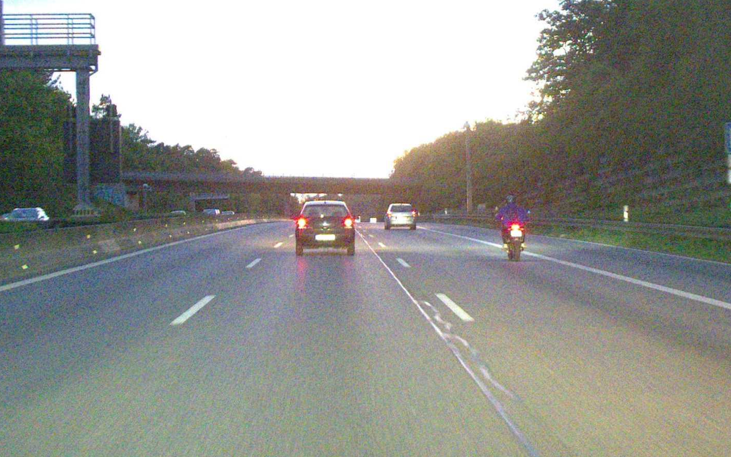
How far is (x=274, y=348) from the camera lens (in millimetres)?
17353

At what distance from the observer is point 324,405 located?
41.2ft

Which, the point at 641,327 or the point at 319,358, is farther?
the point at 641,327

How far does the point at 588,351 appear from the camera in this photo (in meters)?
17.1

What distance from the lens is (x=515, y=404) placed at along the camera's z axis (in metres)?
12.8

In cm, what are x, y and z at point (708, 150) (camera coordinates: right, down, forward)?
(1353, -309, 6993)

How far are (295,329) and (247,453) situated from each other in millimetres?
9335

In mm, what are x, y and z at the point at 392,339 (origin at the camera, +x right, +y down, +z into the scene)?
(281, 1137, 18301)

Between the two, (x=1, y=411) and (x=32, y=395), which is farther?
(x=32, y=395)

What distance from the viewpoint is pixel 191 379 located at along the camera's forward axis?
14.3 meters

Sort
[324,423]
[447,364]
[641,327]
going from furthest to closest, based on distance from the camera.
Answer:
[641,327] → [447,364] → [324,423]

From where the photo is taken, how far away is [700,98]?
75083 mm

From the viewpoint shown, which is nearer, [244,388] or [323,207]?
[244,388]

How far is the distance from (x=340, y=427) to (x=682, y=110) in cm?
6832

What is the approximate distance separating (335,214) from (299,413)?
33742 mm

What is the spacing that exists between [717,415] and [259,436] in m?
3.23

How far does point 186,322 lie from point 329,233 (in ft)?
80.4

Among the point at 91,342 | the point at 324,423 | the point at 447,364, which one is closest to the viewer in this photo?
the point at 324,423

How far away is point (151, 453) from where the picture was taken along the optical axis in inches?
404

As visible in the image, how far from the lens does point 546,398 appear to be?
42.9 feet

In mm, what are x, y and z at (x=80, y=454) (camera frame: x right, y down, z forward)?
(-1640, 1293, 10173)

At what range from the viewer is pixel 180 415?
12.1m

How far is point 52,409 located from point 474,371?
13.5 ft
